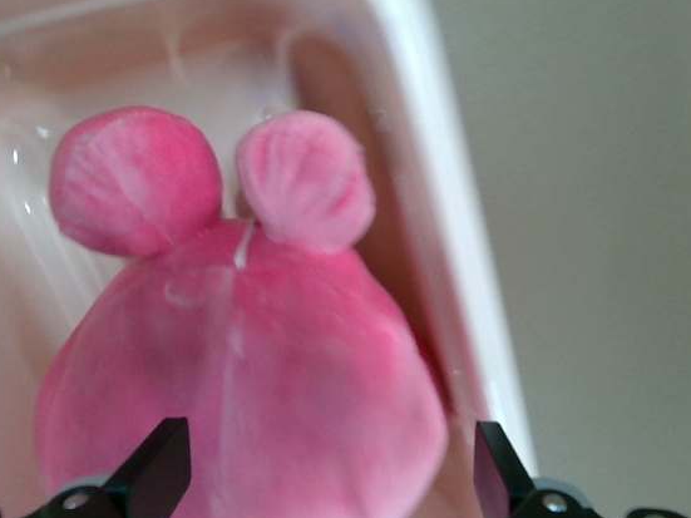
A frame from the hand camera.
ok so the spot at (154, 42) and the spot at (601, 196), which one is further away from the camera in this shot
(A) the spot at (154, 42) (B) the spot at (601, 196)
Answer:
B
What's the depth to the spot at (389, 200)?
(A) 13.5 centimeters (B) 28.4 centimeters
Answer:
B
i need the depth for the spot at (44, 280)
(A) 74.5 centimeters (B) 45.5 centimeters (C) 27.8 centimeters (D) 17.0 centimeters
Answer:
C
What is the distance between the camera and the spot at (312, 230)?
(A) 19.4 centimeters (B) 9.0 centimeters (C) 41.9 centimeters
Answer:
A
